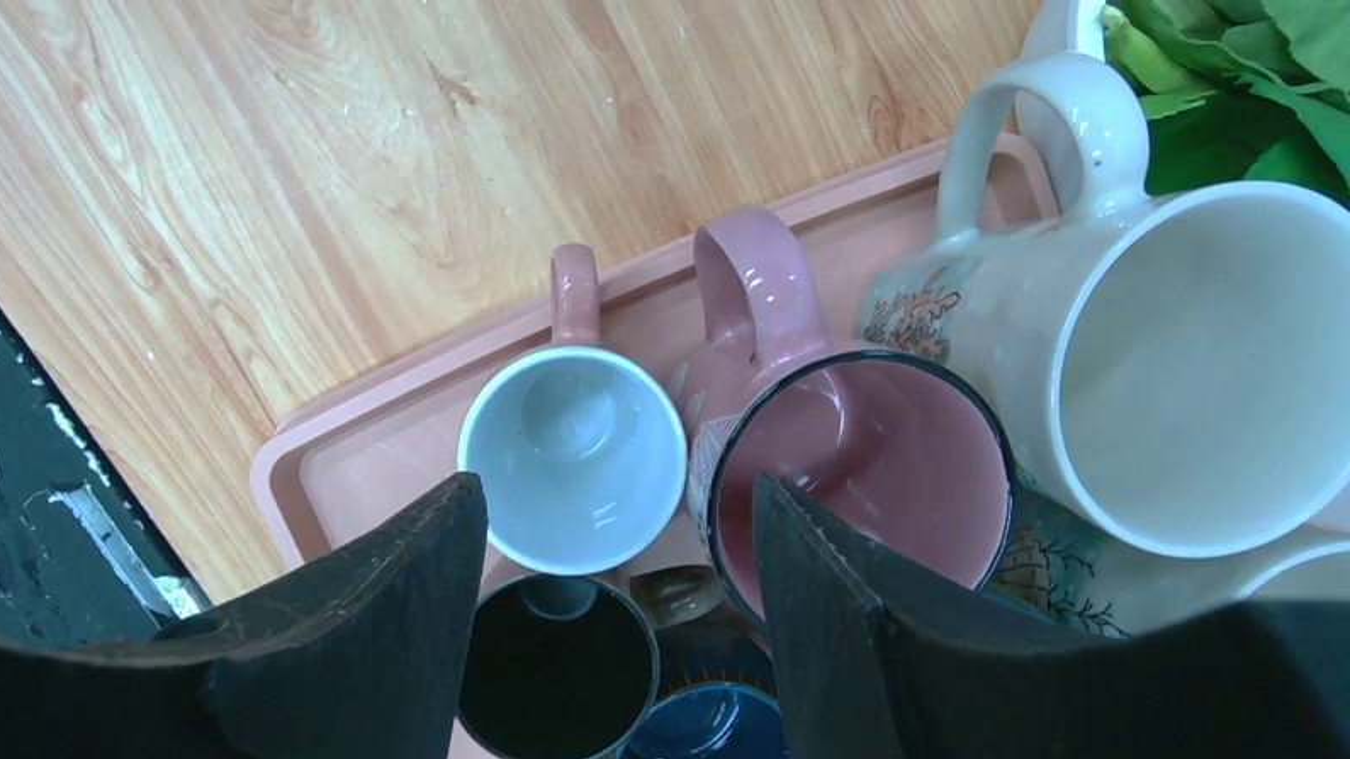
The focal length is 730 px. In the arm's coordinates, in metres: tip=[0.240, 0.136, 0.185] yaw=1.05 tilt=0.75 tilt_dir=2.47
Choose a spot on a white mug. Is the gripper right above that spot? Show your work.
White mug: pixel (1136, 321)
Spot straight below the gripper: (563, 399)
Gap right in the image ~ 0.192 m
Gap up in the image ~ 0.029 m
Image right, in the arm's axes = (cos(yaw), sin(yaw)) = (cos(1.05), sin(1.05)) = (0.498, 0.867)
Image up, in the arm's axes = (-sin(yaw), cos(yaw)) = (-0.867, 0.498)
Move = gap right * image right + gap up * image up = 0.192 * (0.498, 0.867) + 0.029 * (-0.867, 0.498) = (0.070, 0.181) m
New position = tip + move = (0.240, 0.136) + (0.070, 0.181) = (0.310, 0.317) m
Length of the move = sqrt(0.070**2 + 0.181**2) = 0.194 m
Lined up (within 0.02 m)? 0.194 >= 0.02, so no
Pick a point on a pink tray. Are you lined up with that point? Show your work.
Pink tray: pixel (357, 454)
Spot straight below the gripper: (563, 399)
Gap right in the image ~ -0.084 m
Gap up in the image ~ -0.022 m
Image right, in the arm's axes = (cos(yaw), sin(yaw)) = (cos(1.05), sin(1.05)) = (0.498, 0.867)
Image up, in the arm's axes = (-sin(yaw), cos(yaw)) = (-0.867, 0.498)
Move = gap right * image right + gap up * image up = -0.084 * (0.498, 0.867) + (-0.022) * (-0.867, 0.498) = (-0.023, -0.084) m
New position = tip + move = (0.240, 0.136) + (-0.023, -0.084) = (0.217, 0.052) m
Length of the move = sqrt((-0.023)**2 + (-0.084)**2) = 0.087 m
Lined up (within 0.02 m)? 0.087 >= 0.02, so no
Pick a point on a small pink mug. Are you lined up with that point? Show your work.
Small pink mug: pixel (848, 416)
Spot straight below the gripper: (563, 399)
Gap right in the image ~ 0.116 m
Gap up in the image ~ -0.009 m
Image right, in the arm's axes = (cos(yaw), sin(yaw)) = (cos(1.05), sin(1.05)) = (0.498, 0.867)
Image up, in the arm's axes = (-sin(yaw), cos(yaw)) = (-0.867, 0.498)
Move = gap right * image right + gap up * image up = 0.116 * (0.498, 0.867) + (-0.009) * (-0.867, 0.498) = (0.066, 0.096) m
New position = tip + move = (0.240, 0.136) + (0.066, 0.096) = (0.306, 0.232) m
Length of the move = sqrt(0.066**2 + 0.096**2) = 0.116 m
Lined up (within 0.02 m)? 0.116 >= 0.02, so no
